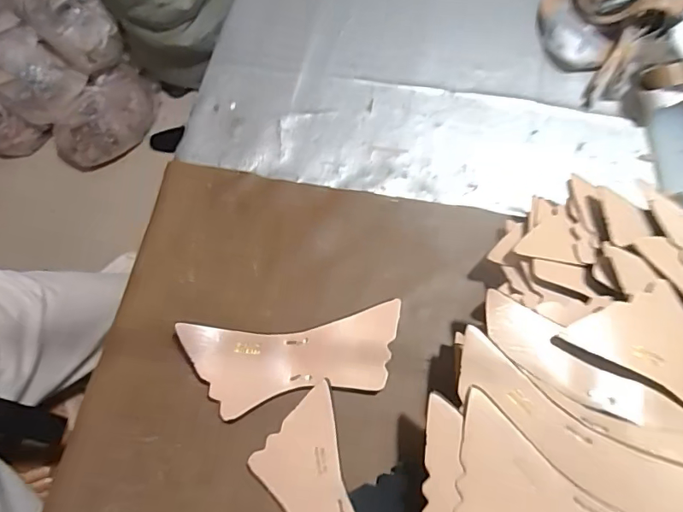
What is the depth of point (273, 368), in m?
0.476
